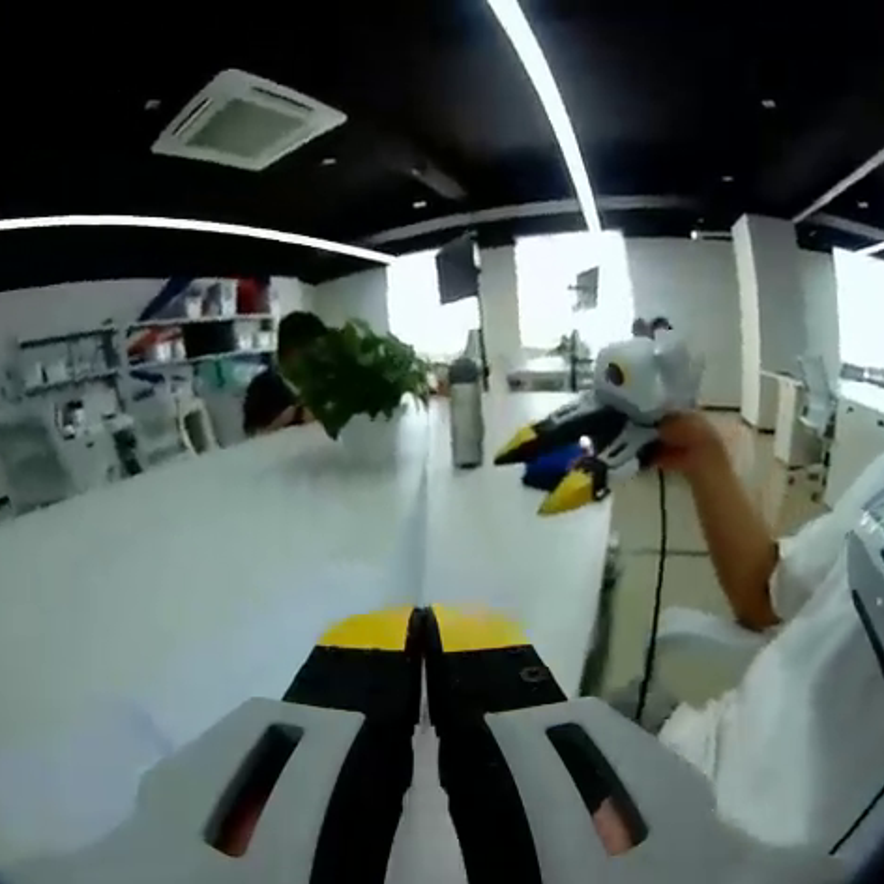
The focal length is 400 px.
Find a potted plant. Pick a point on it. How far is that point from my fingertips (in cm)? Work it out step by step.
Where the fingertips would meet: at (409, 593), depth ≈ 12.4 cm
Potted plant: at (354, 379), depth ≈ 85.0 cm
Ahead = object depth - fingertip depth = 85.0 - 12.4 = 72.6 cm
Right of the fingertips ≈ -13.2 cm
Down from the fingertips ≈ -18.3 cm
Straight-line distance = sqrt(ahead^2 + right^2 + down^2) = sqrt(72.6^2 + (-13.2)^2 + (-18.3)^2) = 76.0 cm
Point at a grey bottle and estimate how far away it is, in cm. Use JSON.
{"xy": [463, 373], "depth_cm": 83.7}
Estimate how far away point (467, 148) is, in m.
3.113
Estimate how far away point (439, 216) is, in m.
4.978
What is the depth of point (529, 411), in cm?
148.5
